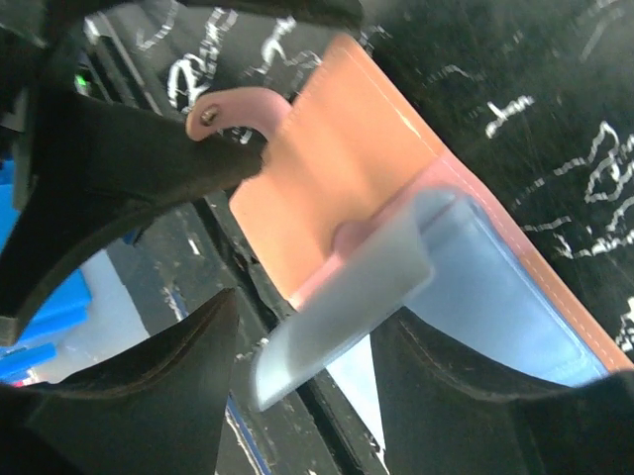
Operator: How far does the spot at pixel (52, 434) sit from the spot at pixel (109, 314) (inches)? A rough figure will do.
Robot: About 14 in, straight-line.
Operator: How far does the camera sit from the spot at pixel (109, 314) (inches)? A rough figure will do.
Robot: Roughly 14 in from the viewpoint.
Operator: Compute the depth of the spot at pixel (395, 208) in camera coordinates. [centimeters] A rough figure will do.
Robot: 16 cm from the camera.
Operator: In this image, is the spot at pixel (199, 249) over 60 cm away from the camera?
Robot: No
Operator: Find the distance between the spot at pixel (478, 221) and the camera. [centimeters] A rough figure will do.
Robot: 14 cm from the camera.
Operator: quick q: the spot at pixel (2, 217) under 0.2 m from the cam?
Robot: No
